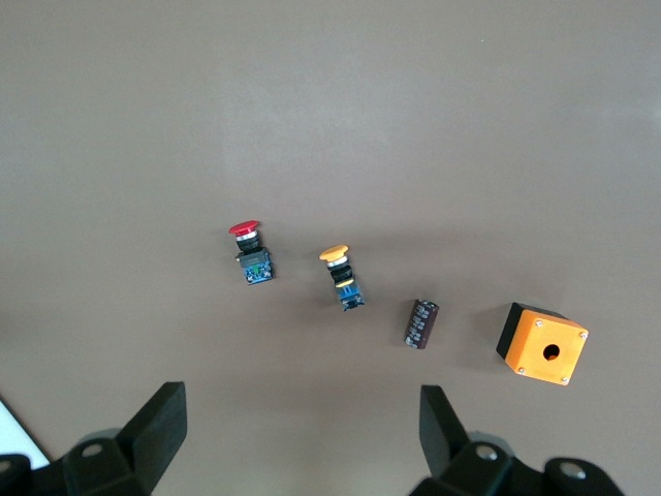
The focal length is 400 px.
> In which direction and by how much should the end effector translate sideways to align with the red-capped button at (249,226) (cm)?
Left by 9.1 cm.
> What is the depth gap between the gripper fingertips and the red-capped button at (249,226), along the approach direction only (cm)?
~34.6 cm.
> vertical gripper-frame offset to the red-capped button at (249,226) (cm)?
Up by 4.9 cm.
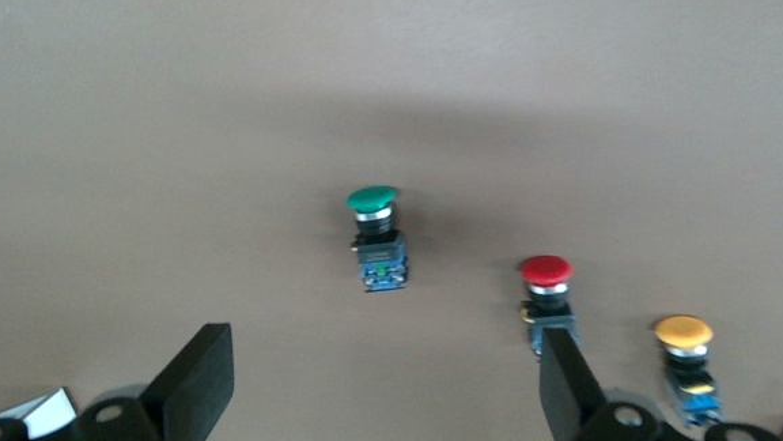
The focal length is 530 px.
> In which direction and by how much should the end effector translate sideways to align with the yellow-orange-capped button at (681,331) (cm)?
Right by 21.5 cm.
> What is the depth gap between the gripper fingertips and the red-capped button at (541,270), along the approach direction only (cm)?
~24.4 cm.
